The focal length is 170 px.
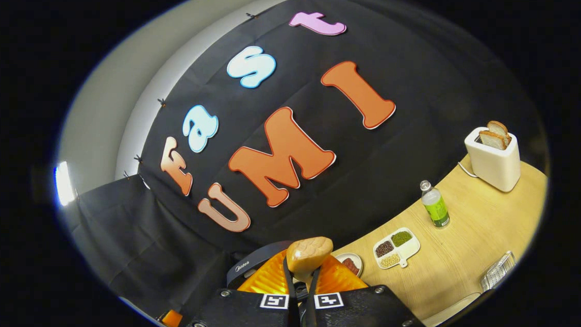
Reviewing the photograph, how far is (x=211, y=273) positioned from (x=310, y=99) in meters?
1.21

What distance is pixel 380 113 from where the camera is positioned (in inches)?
21.51

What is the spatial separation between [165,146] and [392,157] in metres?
1.22

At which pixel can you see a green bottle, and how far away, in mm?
(436, 206), 322 mm

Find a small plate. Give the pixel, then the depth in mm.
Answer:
(351, 263), 522 mm

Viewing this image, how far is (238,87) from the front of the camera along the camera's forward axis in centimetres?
63.6

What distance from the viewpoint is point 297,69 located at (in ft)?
1.87

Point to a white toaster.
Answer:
[494, 158]

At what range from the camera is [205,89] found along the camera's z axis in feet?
2.21

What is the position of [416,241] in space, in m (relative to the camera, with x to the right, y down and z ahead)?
(0.425, 0.291, 0.374)

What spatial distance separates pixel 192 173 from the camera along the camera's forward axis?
804mm

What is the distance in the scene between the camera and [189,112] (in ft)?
2.38

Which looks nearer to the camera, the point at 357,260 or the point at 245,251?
the point at 357,260

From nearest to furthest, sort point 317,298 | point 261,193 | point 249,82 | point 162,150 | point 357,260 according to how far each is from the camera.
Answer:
point 317,298
point 357,260
point 249,82
point 261,193
point 162,150

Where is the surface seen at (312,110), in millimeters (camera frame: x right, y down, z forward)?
(83, -231, 600)

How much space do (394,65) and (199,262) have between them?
157.7 cm

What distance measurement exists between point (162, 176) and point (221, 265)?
0.79 meters

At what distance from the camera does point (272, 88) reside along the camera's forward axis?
609mm

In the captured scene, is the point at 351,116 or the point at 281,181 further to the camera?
the point at 281,181

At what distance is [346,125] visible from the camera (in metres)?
0.59

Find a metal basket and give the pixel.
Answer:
[499,277]
